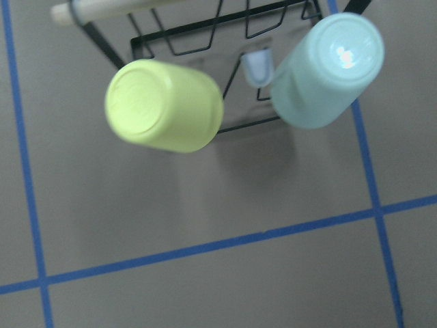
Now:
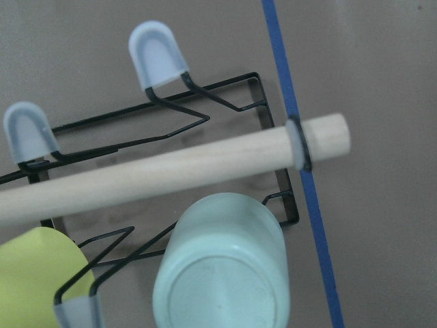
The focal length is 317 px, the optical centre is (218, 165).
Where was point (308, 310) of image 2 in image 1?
[351, 169]
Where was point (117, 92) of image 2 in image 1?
[204, 10]
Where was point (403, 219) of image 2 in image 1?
[416, 99]
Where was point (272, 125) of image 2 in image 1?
hidden
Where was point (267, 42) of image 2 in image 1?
out of view
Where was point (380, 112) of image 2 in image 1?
[396, 25]
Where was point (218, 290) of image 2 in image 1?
[345, 38]
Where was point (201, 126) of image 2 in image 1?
[269, 34]
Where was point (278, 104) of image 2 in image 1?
hidden
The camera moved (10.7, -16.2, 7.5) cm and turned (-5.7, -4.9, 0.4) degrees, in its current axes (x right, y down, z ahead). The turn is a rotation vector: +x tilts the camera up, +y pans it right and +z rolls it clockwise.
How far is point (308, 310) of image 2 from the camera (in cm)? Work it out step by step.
Same point in image 1: (351, 169)
Lens distortion: small
Corrected for the turn = (351, 169) rotated by (5.7, 4.9, -0.4) degrees = (385, 136)
Shift in y = 136 - 310 = -174 px
Pixels from centre = 136 - 165 = -29 px
Depth = (focal length * move down - pixels from centre * move ahead) / shift = (317 * (-16.2) - (-29) * 7.5) / (-174) = (-5135.4 - (-217.5)) / (-174) = -4917.9 / (-174) = 28.3 cm
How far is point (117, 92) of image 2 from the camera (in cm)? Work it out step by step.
Same point in image 1: (204, 10)
Lens distortion: small
Corrected for the turn = (204, 10) rotated by (5.7, 4.9, -0.4) degrees = (230, -31)
Shift in y = -31 - 92 = -123 px
Pixels from centre = -31 - 165 = -196 px
Depth = (focal length * move down - pixels from centre * move ahead) / shift = (317 * (-16.2) - (-196) * 7.5) / (-123) = (-5135.4 - (-1470)) / (-123) = -3665.4 / (-123) = 29.8 cm
